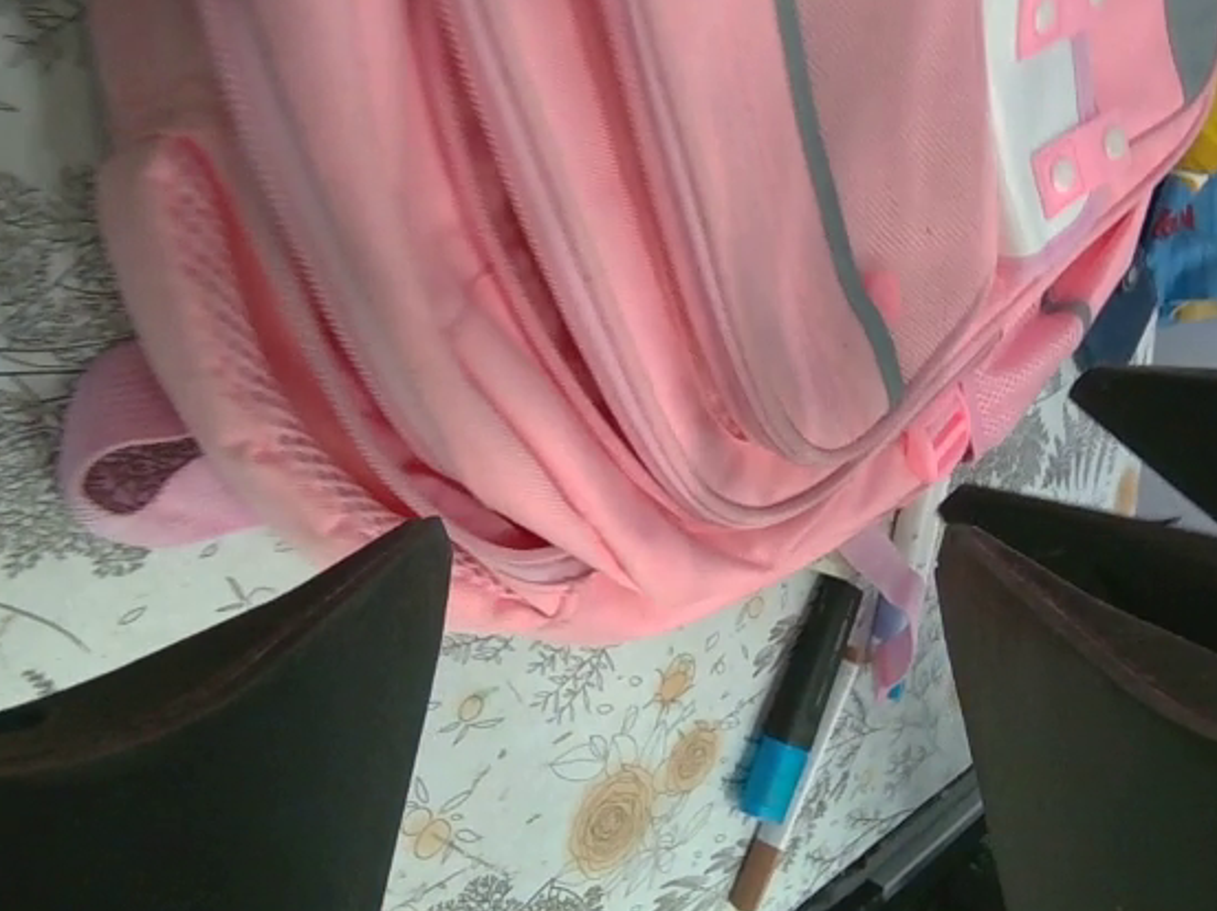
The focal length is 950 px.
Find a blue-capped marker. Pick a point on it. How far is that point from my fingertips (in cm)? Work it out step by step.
Where the fingertips would meet: at (697, 541), depth ≈ 14.9 cm
Blue-capped marker: at (786, 731), depth ≈ 39.7 cm
Ahead = object depth - fingertip depth = 39.7 - 14.9 = 24.8 cm
Right of the fingertips ≈ 3.4 cm
Down from the fingertips ≈ 11.1 cm
Distance = √(ahead² + right² + down²) = √(24.8² + 3.4² + 11.1²) = 27.4 cm
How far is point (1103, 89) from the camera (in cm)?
36.3
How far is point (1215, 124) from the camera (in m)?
0.560
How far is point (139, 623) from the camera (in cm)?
22.2
